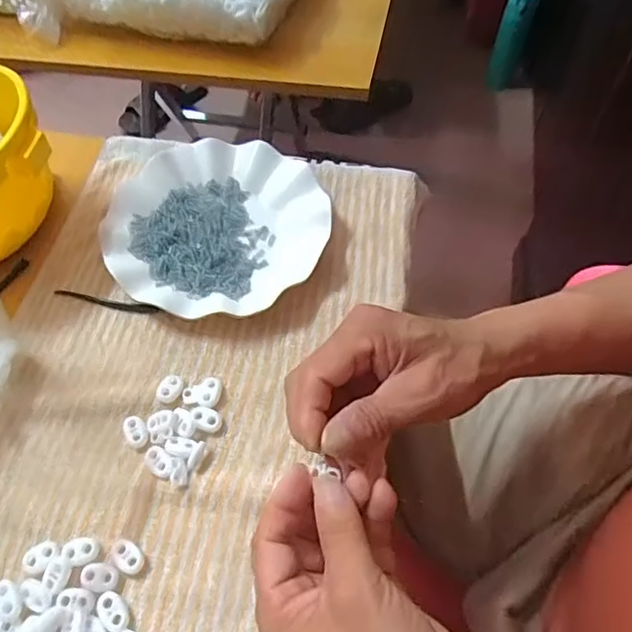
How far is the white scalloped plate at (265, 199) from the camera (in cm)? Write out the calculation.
Opposite edges: (100, 229), (331, 229)
Actual size ≈ 19.1 cm
Size in the image = 331 - 100 = 231 px
Focal length ≈ 550 px
Depth = focal length * actual size / size in the image = 550 * 19.1 / 231 = 45.5 cm
